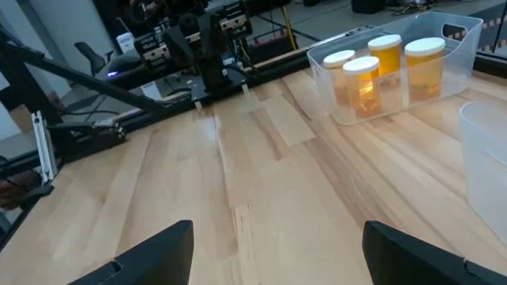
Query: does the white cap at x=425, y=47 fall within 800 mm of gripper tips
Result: yep
